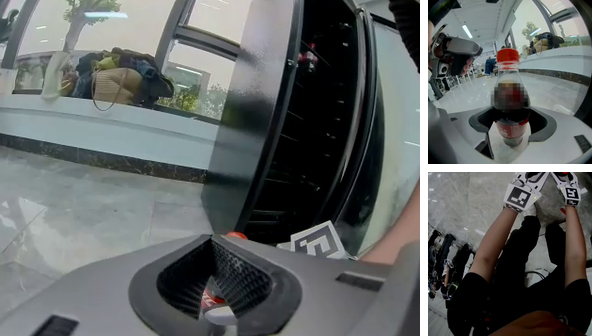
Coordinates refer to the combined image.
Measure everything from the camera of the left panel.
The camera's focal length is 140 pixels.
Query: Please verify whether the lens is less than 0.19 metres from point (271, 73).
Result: no
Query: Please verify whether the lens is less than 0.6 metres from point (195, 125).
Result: no
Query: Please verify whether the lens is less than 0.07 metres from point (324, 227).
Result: no
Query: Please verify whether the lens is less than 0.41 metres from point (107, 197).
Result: no
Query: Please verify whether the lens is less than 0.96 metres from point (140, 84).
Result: yes
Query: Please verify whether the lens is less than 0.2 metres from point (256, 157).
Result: no
